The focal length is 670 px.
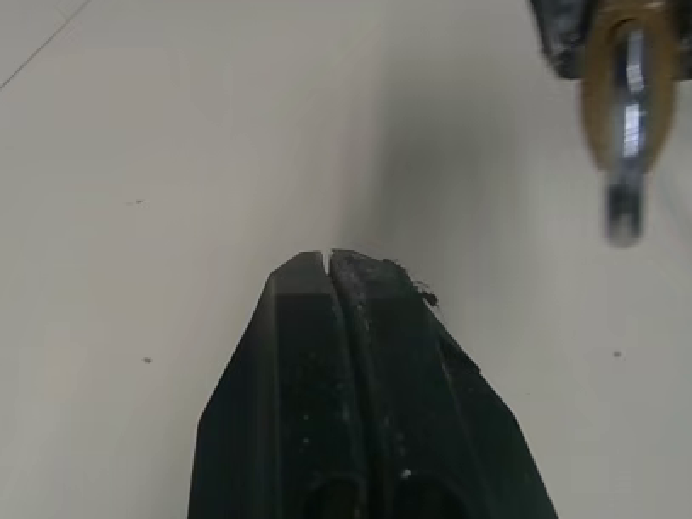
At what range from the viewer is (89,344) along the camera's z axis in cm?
22.5

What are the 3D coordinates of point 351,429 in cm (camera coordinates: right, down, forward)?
(0.0, 1.6, 6.4)

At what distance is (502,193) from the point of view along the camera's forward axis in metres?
0.28

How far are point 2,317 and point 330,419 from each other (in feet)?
0.68

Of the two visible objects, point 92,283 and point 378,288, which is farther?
point 92,283

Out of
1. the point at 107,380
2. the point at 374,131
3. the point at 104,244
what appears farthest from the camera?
the point at 374,131

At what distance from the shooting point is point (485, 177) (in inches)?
11.42

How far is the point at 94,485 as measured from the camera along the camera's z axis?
19.2 centimetres

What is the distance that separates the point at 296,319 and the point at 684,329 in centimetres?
20.7

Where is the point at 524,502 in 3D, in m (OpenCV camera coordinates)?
(0.015, 0.021, 0.062)

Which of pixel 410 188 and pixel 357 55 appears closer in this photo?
pixel 410 188

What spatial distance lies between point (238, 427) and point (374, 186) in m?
0.23

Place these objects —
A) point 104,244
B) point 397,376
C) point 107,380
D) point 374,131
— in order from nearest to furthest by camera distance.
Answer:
point 397,376 < point 107,380 < point 104,244 < point 374,131

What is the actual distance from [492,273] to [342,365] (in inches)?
7.61

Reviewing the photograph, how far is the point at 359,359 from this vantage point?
0.07 meters

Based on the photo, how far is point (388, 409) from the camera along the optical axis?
65mm

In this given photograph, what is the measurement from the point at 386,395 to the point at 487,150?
0.25m

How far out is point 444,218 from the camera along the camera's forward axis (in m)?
0.27

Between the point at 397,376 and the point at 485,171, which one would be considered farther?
the point at 485,171

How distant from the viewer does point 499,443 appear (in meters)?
0.07

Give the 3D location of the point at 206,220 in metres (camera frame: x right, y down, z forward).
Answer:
(-0.057, -0.016, 0.269)

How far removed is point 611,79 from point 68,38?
36.2 centimetres

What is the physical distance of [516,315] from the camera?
24.2 centimetres
